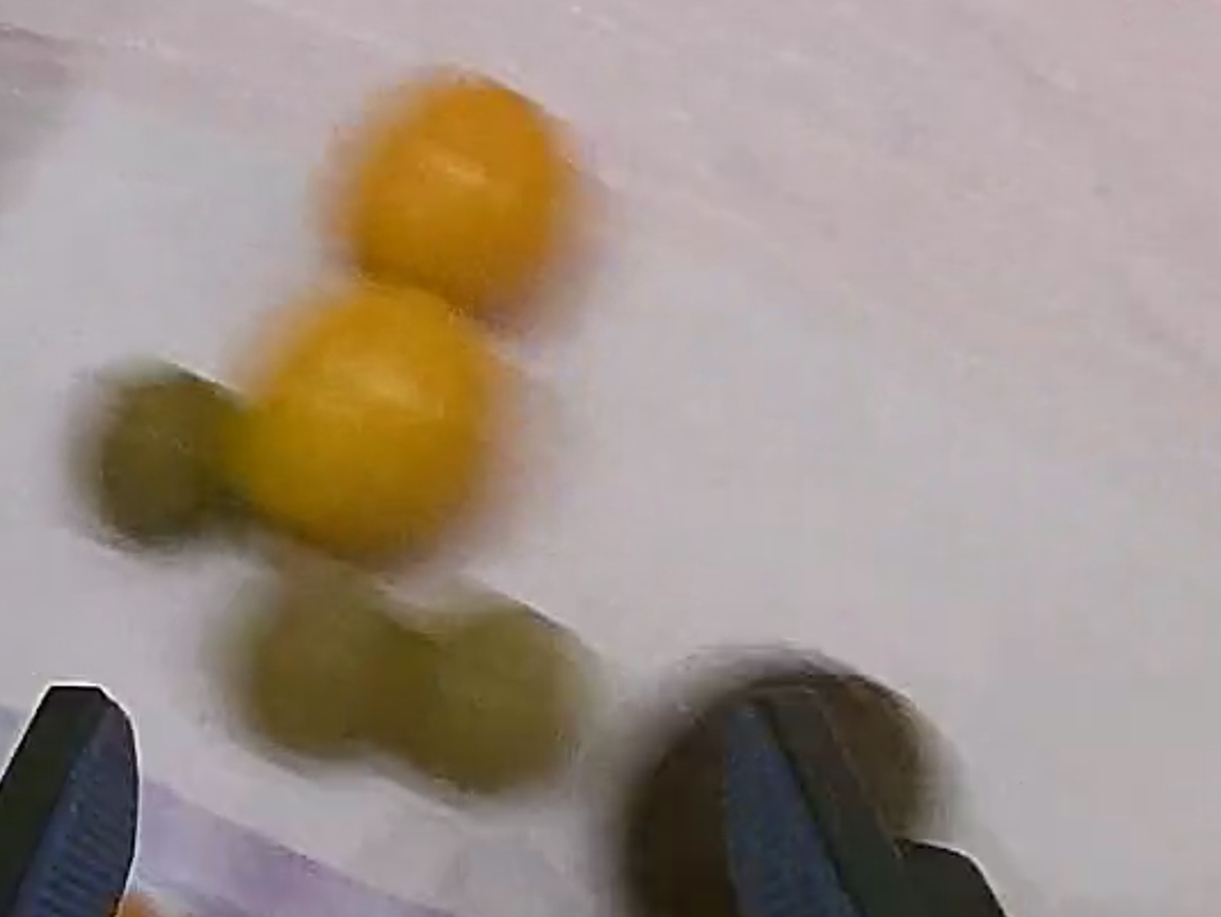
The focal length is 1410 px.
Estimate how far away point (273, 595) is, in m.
0.18
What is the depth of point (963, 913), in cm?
8.3
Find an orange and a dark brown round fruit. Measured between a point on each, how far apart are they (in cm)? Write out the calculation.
Orange: at (364, 424), depth ≈ 18.2 cm
Dark brown round fruit: at (161, 424), depth ≈ 19.4 cm
Gap across the image ≈ 2.9 cm
Depth gap = 19.4 − 18.2 = 1.2 cm
Distance = √(gap across the image² + depth gap²) = √(2.9² + 1.2²) = 3.1 cm
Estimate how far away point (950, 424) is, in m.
0.21
